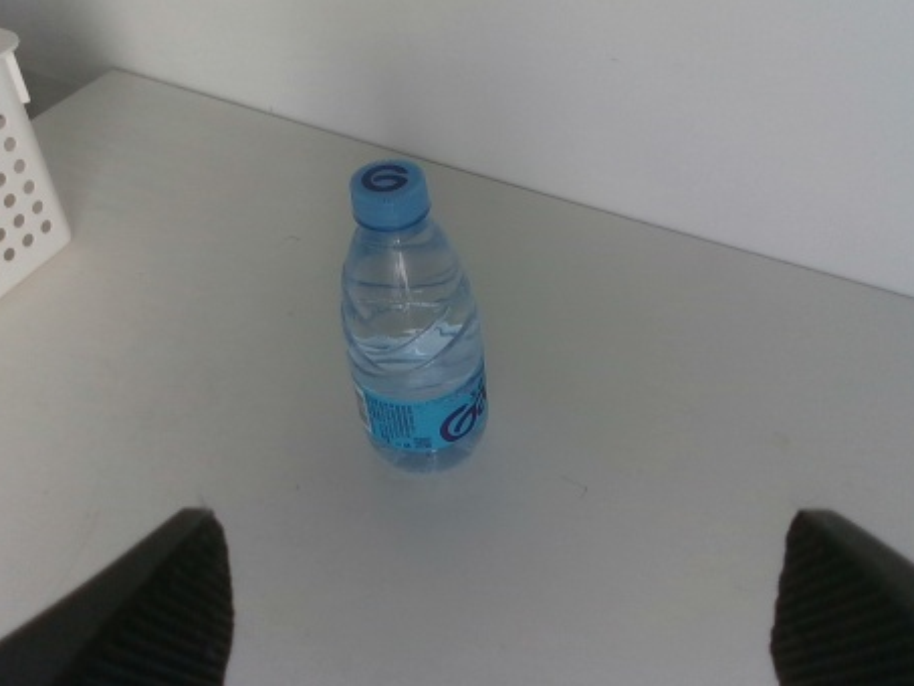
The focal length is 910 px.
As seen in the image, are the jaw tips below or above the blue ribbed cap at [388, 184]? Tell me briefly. In the image, the jaw tips are below the blue ribbed cap at [388, 184].
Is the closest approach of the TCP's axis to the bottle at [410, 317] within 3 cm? no
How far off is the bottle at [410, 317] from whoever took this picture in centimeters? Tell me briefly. Roughly 39 cm.
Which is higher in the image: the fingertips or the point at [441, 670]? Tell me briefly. The fingertips are higher in the image.
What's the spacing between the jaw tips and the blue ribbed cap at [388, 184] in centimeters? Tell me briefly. I estimate 27 cm.
